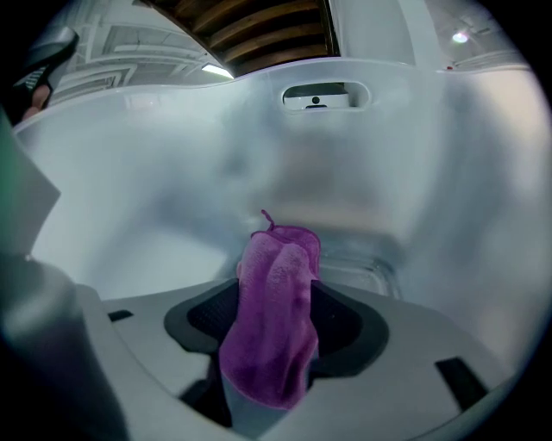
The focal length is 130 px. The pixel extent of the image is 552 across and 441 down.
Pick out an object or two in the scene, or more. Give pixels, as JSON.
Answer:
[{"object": "basket", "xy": [156, 173]}, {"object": "purple towel", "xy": [272, 345]}]

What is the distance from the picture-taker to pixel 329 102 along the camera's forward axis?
682mm
